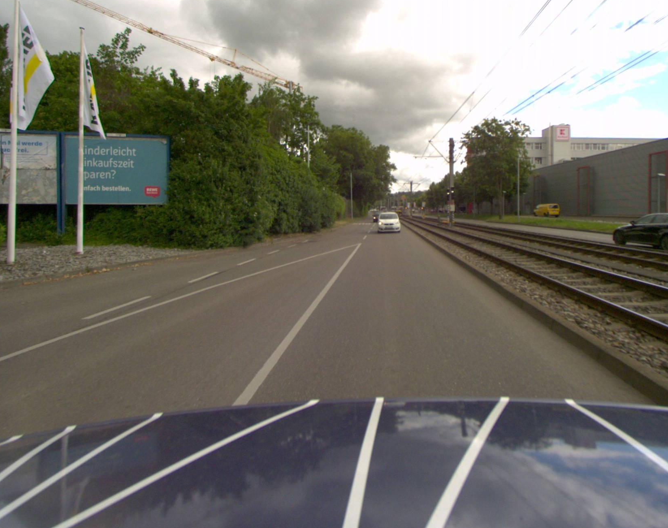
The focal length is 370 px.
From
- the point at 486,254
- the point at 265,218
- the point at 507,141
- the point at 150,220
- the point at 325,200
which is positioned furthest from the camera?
the point at 507,141

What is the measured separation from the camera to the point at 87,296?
8.57 m

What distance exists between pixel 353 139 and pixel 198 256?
185 ft

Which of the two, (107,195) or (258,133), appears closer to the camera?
(107,195)

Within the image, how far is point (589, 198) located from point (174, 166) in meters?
56.8

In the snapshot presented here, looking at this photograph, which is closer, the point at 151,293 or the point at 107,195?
the point at 151,293

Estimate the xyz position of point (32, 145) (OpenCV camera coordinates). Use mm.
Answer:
(-11260, -4584, 15062)

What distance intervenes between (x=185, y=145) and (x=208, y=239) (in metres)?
3.91

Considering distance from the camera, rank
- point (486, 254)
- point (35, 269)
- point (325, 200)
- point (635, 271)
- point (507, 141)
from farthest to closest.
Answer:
point (507, 141) > point (325, 200) > point (486, 254) > point (35, 269) > point (635, 271)

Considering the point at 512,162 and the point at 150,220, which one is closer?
the point at 150,220

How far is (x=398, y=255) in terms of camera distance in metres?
13.1

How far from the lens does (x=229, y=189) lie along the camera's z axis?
15.8m

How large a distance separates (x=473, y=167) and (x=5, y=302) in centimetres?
5195

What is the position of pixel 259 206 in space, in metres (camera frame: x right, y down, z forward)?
(-3.15, -2.57, 16.43)

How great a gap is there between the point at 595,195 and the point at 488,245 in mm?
48062

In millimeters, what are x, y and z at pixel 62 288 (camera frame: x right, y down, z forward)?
(-6077, 479, 9441)

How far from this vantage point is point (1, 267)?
35.3 feet

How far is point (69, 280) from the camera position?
1016 centimetres

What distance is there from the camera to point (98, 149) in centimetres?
1519

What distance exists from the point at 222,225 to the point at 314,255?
13.1ft

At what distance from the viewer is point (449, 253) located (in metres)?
11.9

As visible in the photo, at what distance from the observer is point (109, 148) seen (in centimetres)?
1520

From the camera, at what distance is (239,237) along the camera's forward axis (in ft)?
55.2
